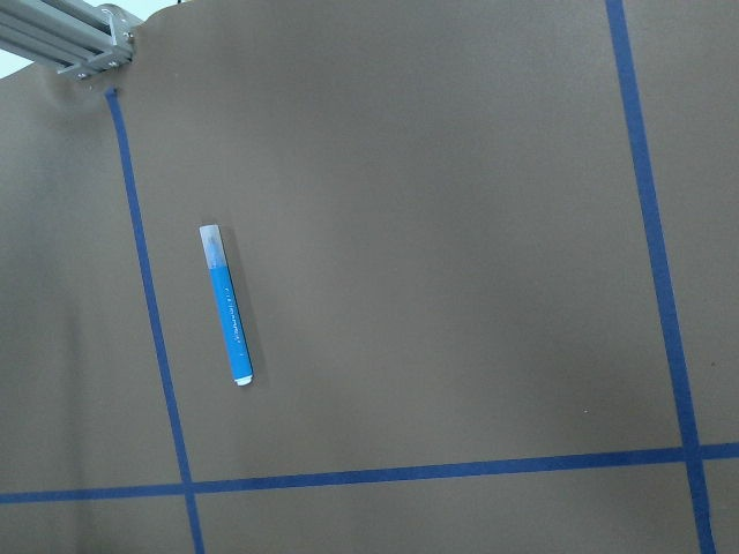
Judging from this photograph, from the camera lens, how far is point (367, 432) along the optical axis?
0.414m

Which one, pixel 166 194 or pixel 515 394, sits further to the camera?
pixel 166 194

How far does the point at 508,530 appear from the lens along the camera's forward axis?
38.6 cm

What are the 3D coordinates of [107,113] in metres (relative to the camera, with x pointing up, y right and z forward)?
(0.143, -0.232, 0.471)

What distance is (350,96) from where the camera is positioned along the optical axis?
40.6 centimetres

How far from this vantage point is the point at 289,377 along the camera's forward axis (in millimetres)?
432

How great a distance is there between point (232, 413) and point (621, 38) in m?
0.404

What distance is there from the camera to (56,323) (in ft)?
1.639

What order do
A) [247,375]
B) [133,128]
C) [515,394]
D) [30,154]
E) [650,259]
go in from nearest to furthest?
[650,259] → [515,394] → [247,375] → [133,128] → [30,154]

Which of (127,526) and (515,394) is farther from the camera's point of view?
(127,526)

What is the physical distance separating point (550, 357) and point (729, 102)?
19.8 cm

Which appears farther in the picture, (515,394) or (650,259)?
(515,394)

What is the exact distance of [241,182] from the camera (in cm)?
43.6

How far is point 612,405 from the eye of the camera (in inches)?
14.24

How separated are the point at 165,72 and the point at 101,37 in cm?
5.3

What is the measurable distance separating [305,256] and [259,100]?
0.131 meters

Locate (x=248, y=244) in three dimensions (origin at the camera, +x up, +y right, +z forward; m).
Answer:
(0.025, -0.099, 0.437)

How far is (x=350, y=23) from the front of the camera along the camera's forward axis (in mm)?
403

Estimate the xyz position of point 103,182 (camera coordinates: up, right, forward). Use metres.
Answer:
(0.083, -0.238, 0.476)

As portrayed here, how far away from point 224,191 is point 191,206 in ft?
0.113

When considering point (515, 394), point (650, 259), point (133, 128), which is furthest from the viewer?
point (133, 128)

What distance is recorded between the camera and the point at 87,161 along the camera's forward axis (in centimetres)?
48.0

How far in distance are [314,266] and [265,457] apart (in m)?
0.166
